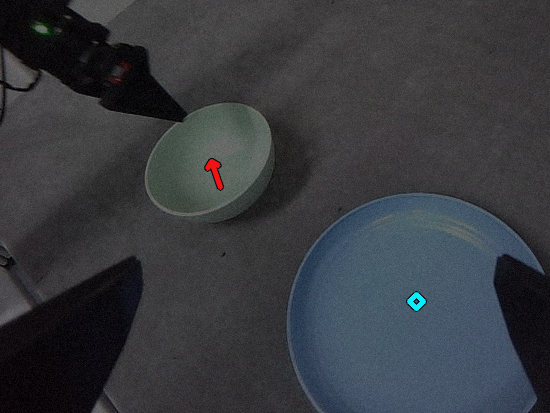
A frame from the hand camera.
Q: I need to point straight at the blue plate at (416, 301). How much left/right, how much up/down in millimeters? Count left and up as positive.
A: -78, -177
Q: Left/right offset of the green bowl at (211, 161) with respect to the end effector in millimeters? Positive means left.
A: +121
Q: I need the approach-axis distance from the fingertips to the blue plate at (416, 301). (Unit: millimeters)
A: 213
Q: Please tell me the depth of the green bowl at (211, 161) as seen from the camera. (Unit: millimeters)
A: 541
